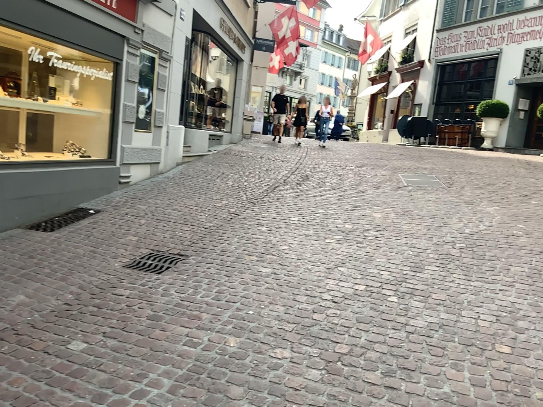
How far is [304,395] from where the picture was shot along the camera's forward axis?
2268 mm

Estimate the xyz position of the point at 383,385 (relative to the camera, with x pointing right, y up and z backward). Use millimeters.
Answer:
(551, -897, -2376)

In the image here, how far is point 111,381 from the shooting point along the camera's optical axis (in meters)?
2.35

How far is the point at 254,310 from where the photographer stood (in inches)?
126

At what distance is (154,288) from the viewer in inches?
140

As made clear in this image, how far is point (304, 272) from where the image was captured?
13.1 ft

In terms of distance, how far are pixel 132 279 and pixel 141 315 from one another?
0.70m

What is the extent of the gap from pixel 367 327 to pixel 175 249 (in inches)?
87.1

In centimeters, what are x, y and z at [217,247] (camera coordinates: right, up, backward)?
(-52, -43, -472)

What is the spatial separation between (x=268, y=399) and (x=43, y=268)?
2411mm

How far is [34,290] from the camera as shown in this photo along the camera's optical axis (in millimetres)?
3390

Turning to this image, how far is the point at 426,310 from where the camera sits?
3.28m

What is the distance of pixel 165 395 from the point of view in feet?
7.35

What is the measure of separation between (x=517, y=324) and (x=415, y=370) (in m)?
1.02

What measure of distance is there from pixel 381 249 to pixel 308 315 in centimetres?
183

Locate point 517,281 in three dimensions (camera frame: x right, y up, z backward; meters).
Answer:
(2.00, -0.64, -3.93)

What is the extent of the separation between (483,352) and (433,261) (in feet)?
5.61

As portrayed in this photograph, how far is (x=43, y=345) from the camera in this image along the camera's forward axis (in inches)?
105
